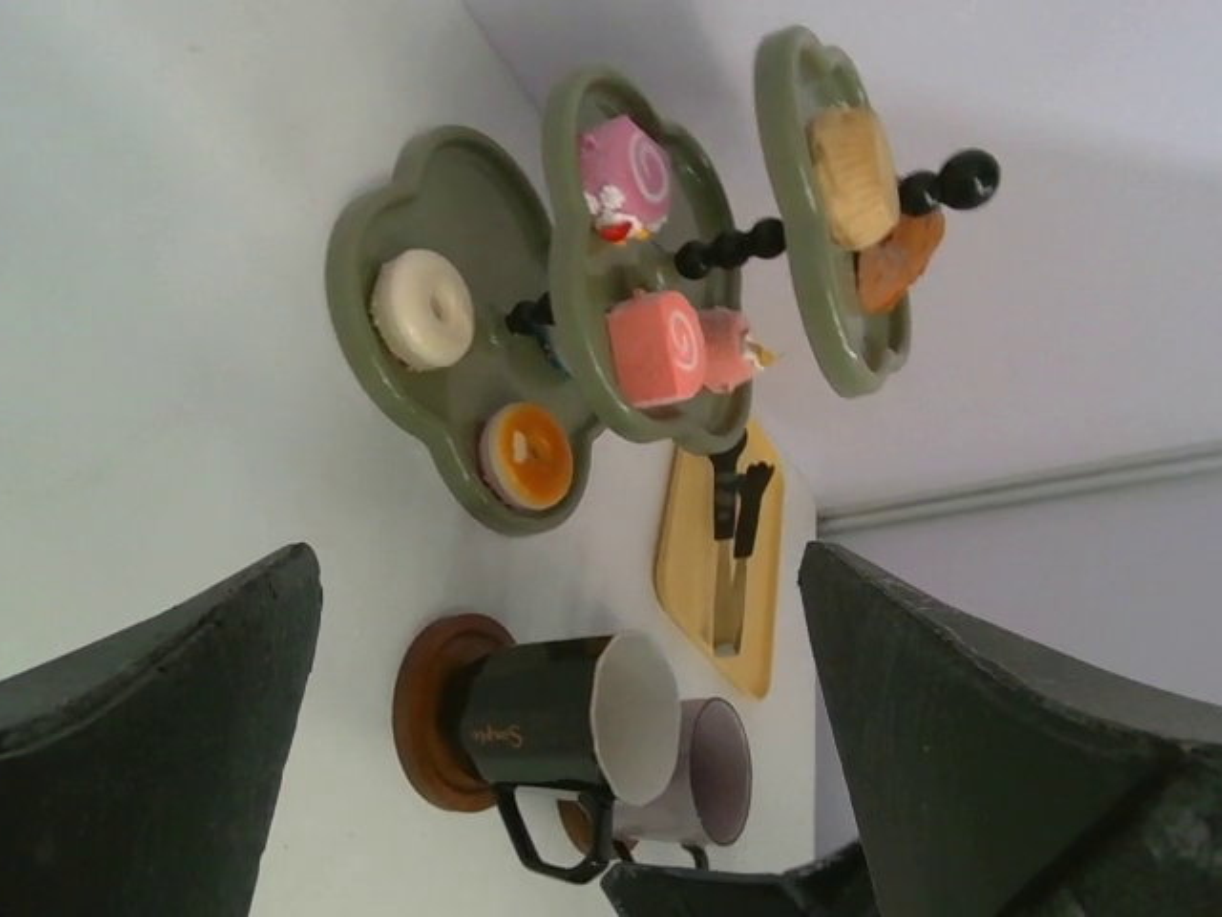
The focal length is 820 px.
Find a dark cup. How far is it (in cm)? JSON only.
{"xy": [562, 707], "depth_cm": 39.0}
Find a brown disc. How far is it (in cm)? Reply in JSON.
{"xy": [461, 639], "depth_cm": 47.7}
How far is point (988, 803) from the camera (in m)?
0.084
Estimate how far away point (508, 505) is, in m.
0.522
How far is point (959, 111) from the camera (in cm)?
62.6
